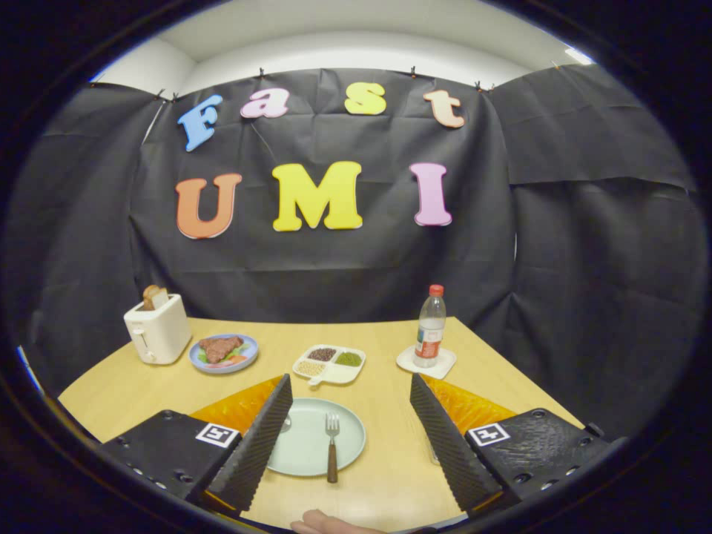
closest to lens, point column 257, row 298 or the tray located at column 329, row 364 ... The tray located at column 329, row 364
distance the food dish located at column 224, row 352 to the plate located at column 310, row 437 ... 35 cm
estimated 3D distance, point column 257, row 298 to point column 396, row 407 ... 72 cm
